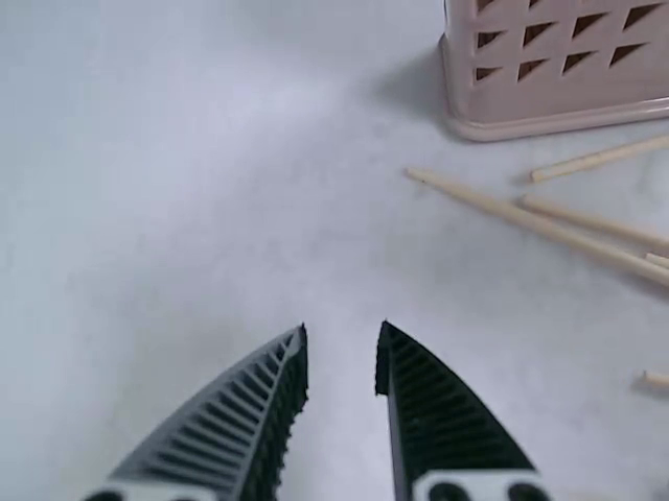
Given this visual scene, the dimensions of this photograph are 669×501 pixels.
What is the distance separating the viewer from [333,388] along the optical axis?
17.8 cm

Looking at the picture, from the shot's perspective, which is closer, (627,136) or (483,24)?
(483,24)

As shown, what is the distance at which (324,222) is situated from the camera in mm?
203

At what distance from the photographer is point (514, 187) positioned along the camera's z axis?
18.8cm

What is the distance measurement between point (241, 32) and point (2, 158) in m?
0.152

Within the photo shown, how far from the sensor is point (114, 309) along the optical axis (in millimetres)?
213

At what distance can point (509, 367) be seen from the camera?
0.166 meters

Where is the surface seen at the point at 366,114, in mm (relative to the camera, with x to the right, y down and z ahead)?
(14, -64, 217)

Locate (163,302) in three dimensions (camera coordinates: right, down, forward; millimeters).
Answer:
(-76, 22, 209)

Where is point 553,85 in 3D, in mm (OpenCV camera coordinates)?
(78, -60, 170)

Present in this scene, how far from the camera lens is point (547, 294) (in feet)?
0.562

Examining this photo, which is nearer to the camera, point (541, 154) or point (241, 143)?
point (541, 154)

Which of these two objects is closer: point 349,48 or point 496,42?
point 496,42

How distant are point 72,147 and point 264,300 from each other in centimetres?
14.7

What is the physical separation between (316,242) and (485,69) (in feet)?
0.304

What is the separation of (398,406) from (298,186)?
0.433 feet

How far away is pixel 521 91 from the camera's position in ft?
0.570

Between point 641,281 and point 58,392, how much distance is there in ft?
0.774

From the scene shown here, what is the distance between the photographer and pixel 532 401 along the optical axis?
16.1 cm

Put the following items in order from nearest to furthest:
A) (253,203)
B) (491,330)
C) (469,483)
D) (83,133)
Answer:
1. (469,483)
2. (491,330)
3. (253,203)
4. (83,133)

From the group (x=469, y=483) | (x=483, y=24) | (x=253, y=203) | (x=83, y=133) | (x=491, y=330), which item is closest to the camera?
(x=469, y=483)

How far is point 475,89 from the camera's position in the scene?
175mm
